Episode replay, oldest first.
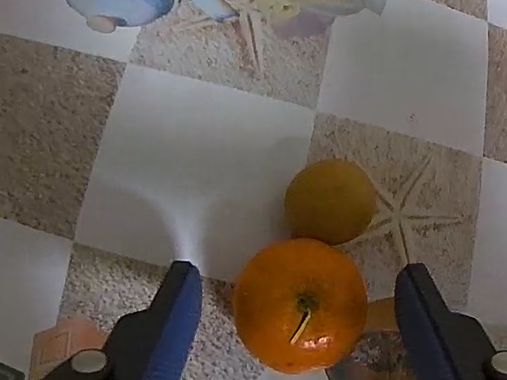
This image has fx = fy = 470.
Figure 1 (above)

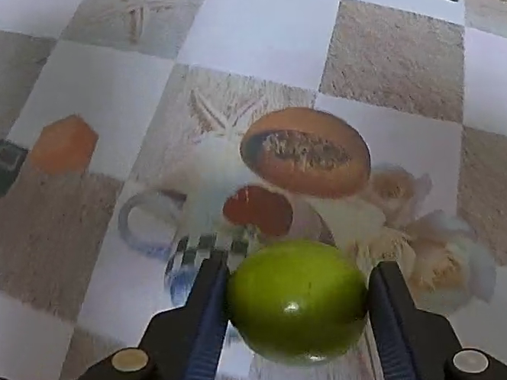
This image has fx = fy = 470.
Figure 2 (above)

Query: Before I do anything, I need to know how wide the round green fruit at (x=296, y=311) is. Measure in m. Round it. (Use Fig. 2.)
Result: 0.03 m
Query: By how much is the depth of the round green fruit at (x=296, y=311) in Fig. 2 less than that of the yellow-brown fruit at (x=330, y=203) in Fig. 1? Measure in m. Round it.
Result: 0.03 m
